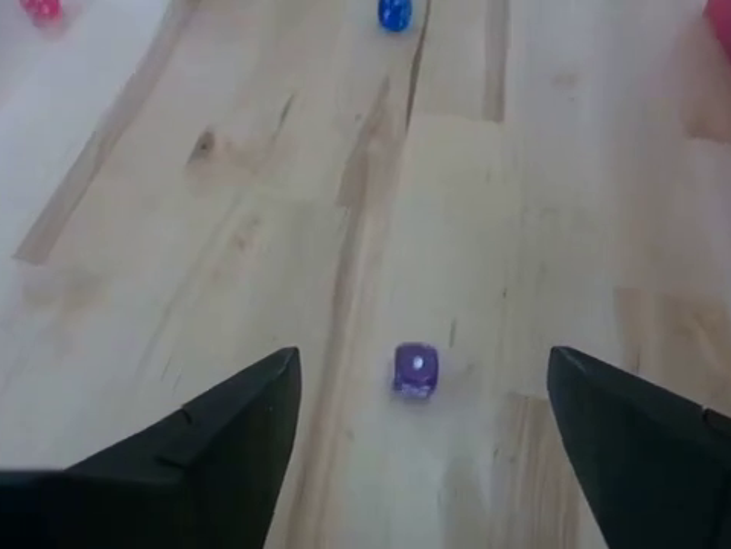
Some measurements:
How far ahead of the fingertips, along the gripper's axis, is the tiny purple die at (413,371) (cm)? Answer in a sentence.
To be level with the tiny purple die at (413,371), the gripper must still advance 3.7 cm.

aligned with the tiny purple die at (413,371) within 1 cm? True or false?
False.

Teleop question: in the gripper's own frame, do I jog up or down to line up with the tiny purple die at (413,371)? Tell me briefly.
Go down.

